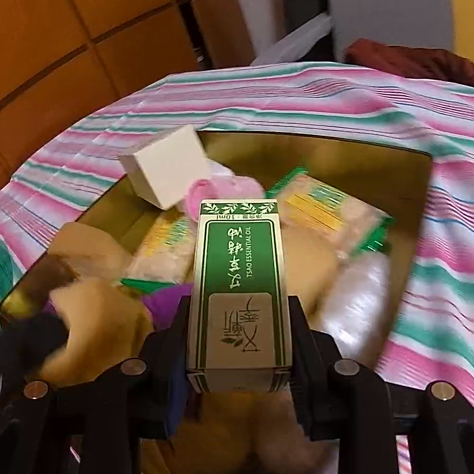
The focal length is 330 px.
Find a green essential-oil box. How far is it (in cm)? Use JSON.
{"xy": [240, 349], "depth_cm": 8.9}
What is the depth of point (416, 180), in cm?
22.3
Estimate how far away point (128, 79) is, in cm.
89.8
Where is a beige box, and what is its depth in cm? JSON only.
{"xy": [164, 164], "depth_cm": 24.2}
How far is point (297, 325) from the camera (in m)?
0.095
